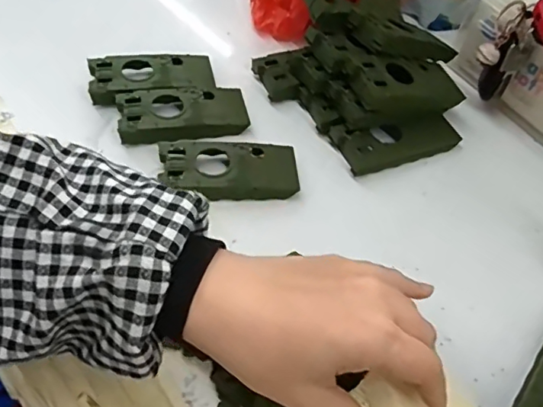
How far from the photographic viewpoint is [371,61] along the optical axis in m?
0.405

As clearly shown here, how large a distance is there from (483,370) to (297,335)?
0.162 meters

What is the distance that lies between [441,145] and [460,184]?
39mm

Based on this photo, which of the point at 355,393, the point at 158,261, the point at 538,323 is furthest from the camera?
the point at 538,323

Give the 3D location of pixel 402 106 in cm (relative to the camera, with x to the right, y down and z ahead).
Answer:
(10.3, -7.7, 40.1)

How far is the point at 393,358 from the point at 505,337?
0.149 meters

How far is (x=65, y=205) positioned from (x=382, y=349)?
15.6 cm

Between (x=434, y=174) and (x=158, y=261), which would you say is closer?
(x=158, y=261)

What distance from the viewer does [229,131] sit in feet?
1.371

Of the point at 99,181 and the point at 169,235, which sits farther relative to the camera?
the point at 99,181

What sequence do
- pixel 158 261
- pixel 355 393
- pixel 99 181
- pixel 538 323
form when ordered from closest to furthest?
pixel 158 261 → pixel 99 181 → pixel 355 393 → pixel 538 323

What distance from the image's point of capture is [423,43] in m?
0.424

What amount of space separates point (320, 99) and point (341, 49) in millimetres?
44

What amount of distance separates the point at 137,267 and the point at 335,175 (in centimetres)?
22.7

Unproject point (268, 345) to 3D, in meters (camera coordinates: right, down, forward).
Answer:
(-0.002, 0.064, 0.230)

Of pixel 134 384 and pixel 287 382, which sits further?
pixel 134 384

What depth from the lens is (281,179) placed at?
0.384 meters

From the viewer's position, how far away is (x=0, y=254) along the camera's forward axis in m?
0.231

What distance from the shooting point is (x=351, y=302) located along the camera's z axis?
0.230 meters

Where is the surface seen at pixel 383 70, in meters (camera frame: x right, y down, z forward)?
(0.089, -0.106, 0.405)

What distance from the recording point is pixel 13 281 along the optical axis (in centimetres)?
23.3

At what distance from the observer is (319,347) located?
0.228 meters

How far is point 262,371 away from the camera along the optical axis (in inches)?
9.19
